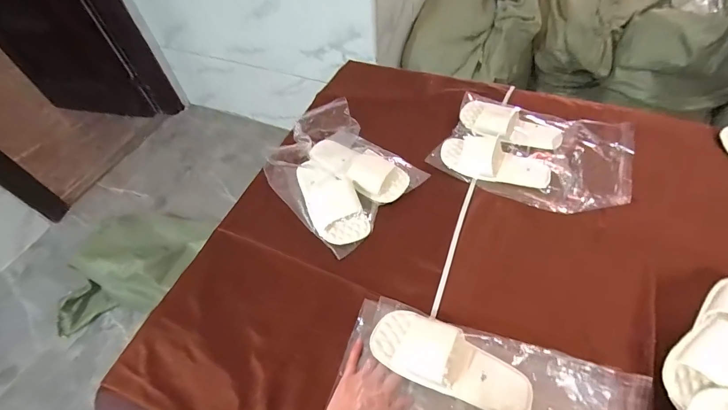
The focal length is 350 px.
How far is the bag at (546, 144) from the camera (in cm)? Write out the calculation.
Endpoints: (425, 158), (631, 198)
True span ≈ 45.3 cm
Apparent span = √((631 − 425)² + (198 − 158)²) = 210 px
Depth = focal length × true span ÷ apparent span = 350 × 45.3 ÷ 210 = 75.5 cm
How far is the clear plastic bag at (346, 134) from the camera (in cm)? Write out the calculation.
Endpoints: (269, 150), (360, 243)
True span ≈ 26.5 cm
Apparent span = √((360 − 269)² + (243 − 150)²) = 130 px
Depth = focal length × true span ÷ apparent span = 350 × 26.5 ÷ 130 = 71.3 cm
